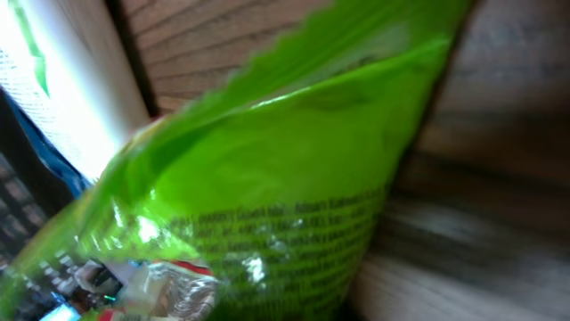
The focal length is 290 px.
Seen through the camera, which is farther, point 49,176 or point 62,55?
point 49,176

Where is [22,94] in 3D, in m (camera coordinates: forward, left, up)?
(0.129, 0.117, 0.029)

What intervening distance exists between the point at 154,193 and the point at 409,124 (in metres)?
0.059

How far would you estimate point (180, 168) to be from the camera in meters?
0.064

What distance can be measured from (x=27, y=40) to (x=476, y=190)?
0.495ft

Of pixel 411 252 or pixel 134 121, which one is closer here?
pixel 411 252

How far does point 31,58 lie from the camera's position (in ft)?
0.362

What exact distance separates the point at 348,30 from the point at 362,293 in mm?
86

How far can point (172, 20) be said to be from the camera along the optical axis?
0.097m

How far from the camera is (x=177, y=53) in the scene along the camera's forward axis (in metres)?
0.103

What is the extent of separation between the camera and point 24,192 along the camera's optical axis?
339mm

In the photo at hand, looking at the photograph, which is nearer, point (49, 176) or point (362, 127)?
point (362, 127)

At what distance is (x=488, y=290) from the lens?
2.73 inches

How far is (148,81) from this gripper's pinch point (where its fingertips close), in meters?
0.095

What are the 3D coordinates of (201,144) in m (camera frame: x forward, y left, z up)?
(0.064, 0.018, 0.003)

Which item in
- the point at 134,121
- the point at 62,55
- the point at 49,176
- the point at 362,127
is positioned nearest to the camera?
the point at 362,127

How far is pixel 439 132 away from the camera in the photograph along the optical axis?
0.060 meters

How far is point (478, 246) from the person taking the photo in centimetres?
6.6

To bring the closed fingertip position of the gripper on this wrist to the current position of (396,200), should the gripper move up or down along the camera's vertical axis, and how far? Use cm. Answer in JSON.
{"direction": "up", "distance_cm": 2.4}

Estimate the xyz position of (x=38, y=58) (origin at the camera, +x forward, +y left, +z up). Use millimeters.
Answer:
(109, 93, 38)

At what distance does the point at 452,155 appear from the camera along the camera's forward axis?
60 millimetres

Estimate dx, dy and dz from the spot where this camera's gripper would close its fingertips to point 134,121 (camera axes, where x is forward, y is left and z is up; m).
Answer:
(0.032, 0.065, 0.051)

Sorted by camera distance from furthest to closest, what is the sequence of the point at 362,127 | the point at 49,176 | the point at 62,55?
the point at 49,176 > the point at 62,55 > the point at 362,127

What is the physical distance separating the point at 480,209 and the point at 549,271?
17 millimetres

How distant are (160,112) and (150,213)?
0.251ft

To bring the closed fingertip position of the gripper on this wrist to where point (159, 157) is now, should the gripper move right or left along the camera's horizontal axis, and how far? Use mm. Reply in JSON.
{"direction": "left", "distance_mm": 28}
